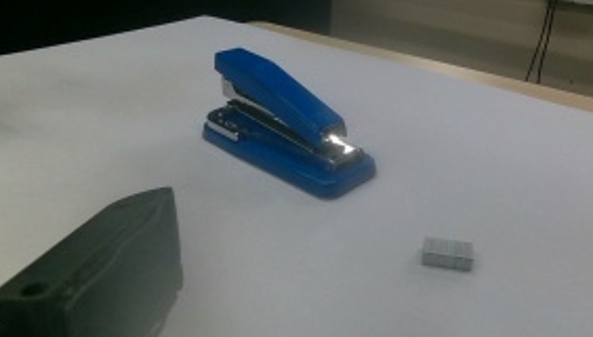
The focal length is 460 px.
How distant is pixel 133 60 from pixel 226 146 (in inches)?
10.34

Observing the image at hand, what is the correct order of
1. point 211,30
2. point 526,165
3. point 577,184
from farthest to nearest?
point 211,30 → point 526,165 → point 577,184

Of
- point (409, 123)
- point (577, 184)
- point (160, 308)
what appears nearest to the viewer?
point (160, 308)

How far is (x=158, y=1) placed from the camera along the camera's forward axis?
3.290ft

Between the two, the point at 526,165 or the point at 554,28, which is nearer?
the point at 526,165

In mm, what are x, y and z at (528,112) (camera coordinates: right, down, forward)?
(197, -47, 368)

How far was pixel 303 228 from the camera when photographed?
0.247 m

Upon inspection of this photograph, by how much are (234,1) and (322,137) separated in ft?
3.187

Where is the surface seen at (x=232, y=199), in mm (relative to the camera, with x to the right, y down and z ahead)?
(-37, 18, 275)

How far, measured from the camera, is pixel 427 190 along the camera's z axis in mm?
272

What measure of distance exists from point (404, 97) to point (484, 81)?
167mm

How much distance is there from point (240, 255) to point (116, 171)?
4.92 inches

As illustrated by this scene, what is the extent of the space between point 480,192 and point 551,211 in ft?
0.136

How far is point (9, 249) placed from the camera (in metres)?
0.245

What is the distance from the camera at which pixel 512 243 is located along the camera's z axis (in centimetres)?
22.5

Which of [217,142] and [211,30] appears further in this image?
[211,30]

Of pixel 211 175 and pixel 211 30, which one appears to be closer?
pixel 211 175

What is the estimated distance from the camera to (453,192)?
0.269 m

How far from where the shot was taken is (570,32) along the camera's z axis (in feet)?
4.164

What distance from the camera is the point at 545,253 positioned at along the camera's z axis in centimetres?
21.7

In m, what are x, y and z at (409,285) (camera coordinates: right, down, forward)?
(0.052, 0.054, 0.205)

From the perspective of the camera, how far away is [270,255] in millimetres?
230

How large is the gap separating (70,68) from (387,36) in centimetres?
131.5
